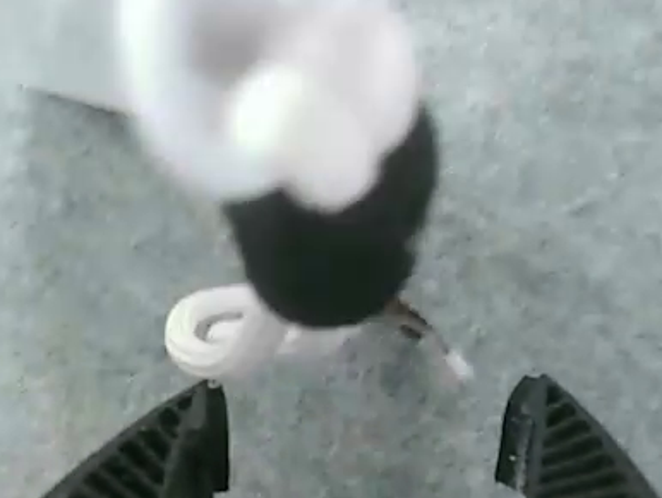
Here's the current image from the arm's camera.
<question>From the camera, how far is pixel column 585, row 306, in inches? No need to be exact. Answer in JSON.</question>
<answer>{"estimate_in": 8}</answer>
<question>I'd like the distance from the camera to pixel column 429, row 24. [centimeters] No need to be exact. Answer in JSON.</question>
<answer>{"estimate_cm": 25}</answer>
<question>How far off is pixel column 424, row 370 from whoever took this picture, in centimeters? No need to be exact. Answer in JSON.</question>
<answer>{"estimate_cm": 21}</answer>
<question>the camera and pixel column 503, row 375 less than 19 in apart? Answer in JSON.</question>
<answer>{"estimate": true}</answer>
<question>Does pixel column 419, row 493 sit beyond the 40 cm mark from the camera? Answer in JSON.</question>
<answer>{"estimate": false}</answer>
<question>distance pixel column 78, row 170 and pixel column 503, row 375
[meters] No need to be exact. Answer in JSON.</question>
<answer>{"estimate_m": 0.14}</answer>
